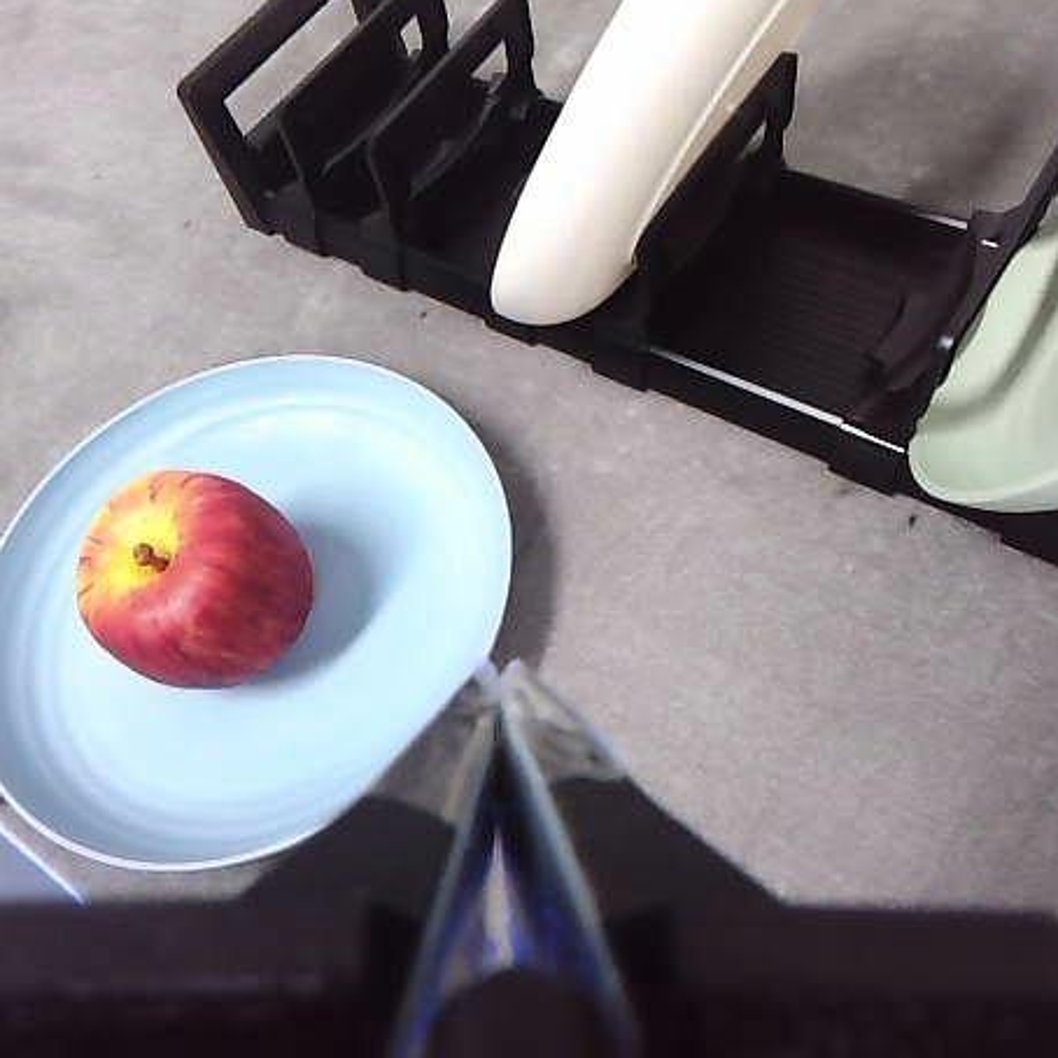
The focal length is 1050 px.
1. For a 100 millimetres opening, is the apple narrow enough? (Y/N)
Y.
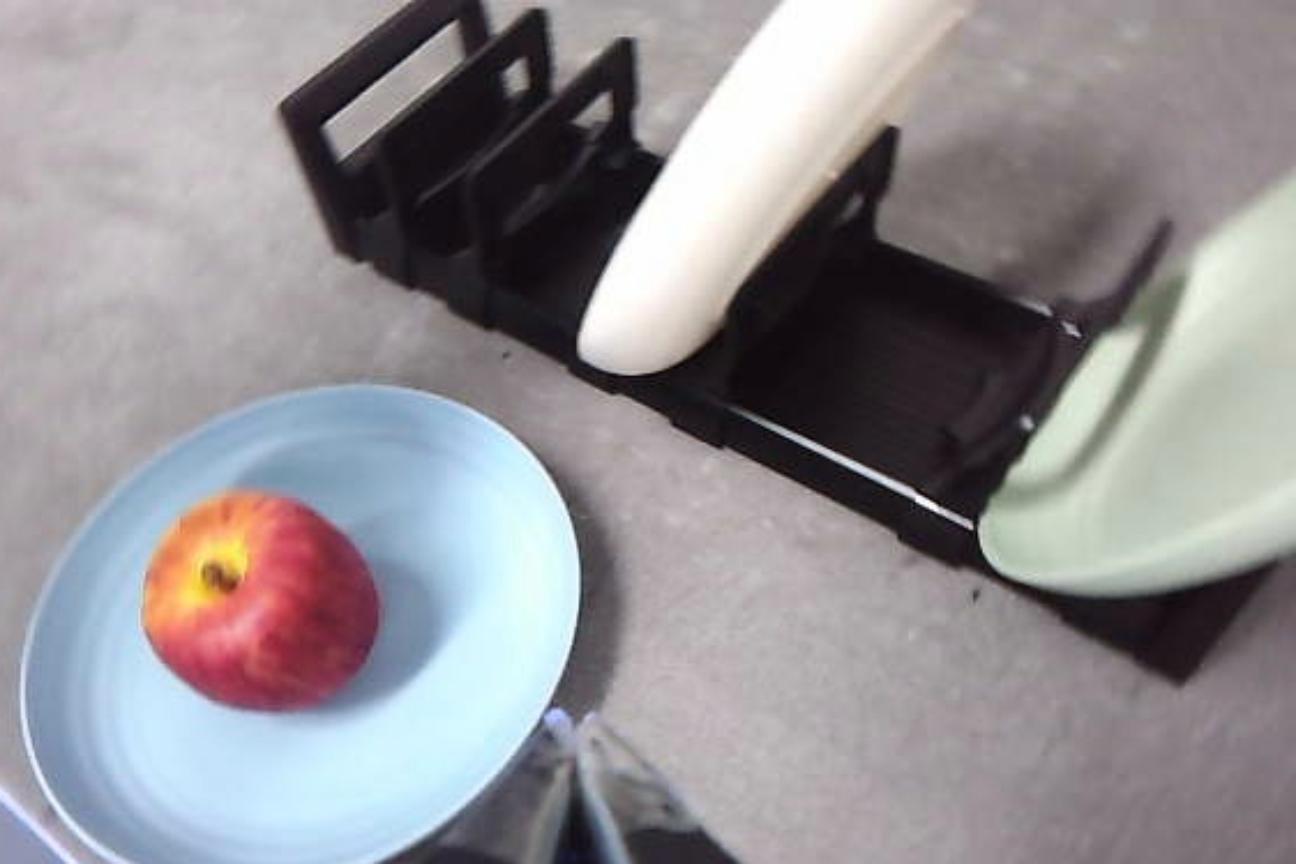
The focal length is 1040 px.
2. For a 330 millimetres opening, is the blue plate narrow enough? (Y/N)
Y.
